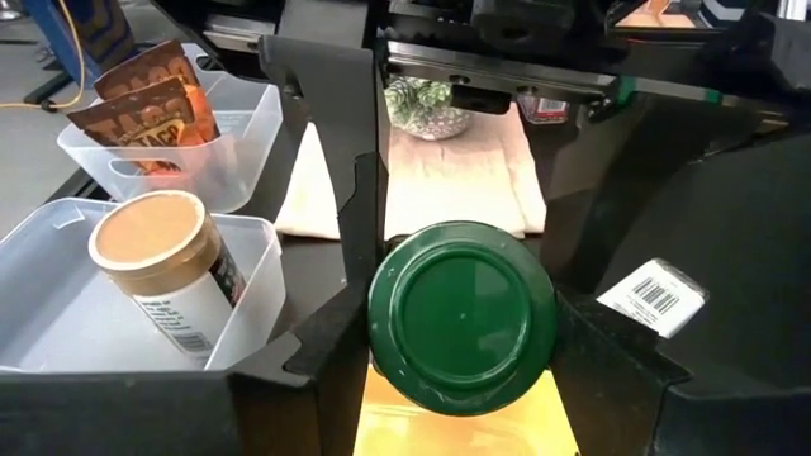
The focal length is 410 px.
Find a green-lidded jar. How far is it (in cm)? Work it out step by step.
Location: (461, 316)
Opposite edges: (462, 221), (462, 416)
Span in pixels = 416 - 221 = 195 px
Physical span ≈ 4.4 cm
Distance from the camera = focal length × physical span / span in pixels = 410 × 4.4 / 195 = 9.3 cm
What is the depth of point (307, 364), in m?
0.065
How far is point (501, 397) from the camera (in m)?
0.092
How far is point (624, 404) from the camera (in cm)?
6.9
